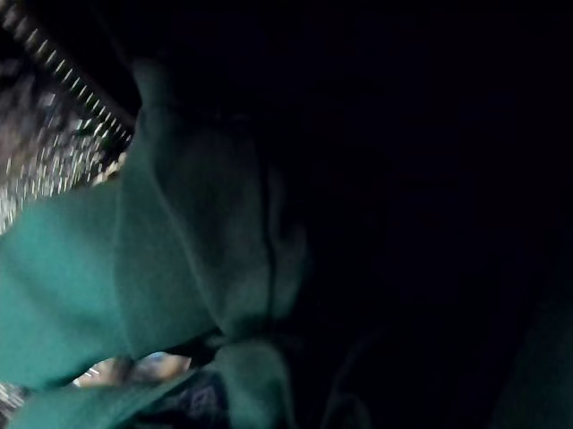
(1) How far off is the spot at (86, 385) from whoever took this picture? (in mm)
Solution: ~73mm
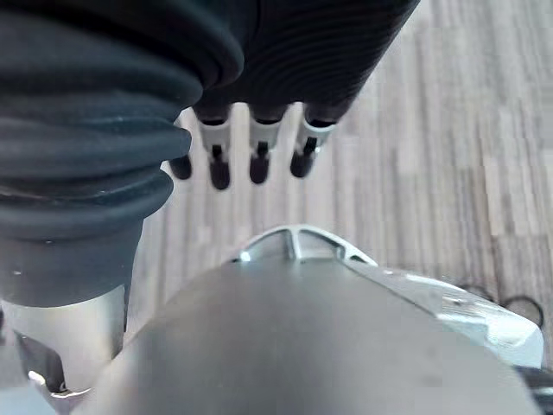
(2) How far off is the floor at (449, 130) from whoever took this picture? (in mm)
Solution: ~562mm
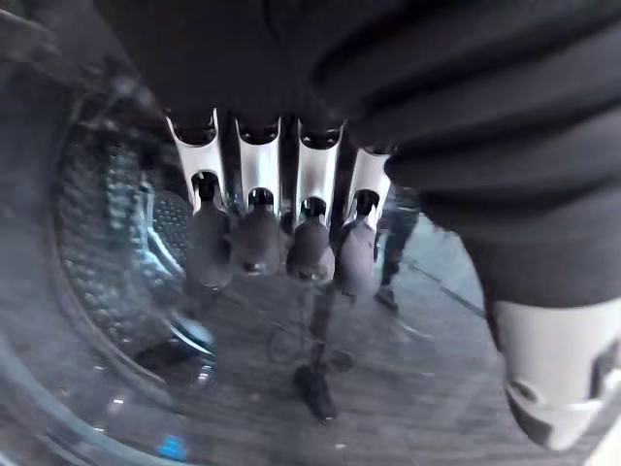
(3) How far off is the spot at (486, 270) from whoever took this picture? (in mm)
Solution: ~75mm
